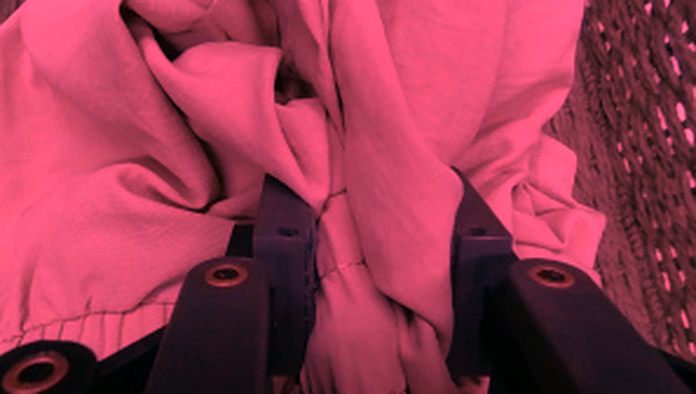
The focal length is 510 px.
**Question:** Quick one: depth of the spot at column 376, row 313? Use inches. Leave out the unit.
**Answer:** 3.6

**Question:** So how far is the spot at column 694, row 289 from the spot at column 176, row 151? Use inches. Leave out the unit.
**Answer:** 7.7

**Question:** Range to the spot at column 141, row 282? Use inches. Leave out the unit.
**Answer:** 4.2

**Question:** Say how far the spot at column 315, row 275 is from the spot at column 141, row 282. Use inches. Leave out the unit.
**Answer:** 1.6

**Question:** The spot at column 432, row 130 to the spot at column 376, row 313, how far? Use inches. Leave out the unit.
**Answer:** 1.4

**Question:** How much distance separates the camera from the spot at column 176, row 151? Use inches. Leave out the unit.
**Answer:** 4.1

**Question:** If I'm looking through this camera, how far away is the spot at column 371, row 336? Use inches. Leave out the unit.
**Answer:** 3.5

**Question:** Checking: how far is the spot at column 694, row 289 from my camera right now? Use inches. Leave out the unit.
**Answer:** 7.7

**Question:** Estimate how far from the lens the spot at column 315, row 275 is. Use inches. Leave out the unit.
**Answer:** 3.7

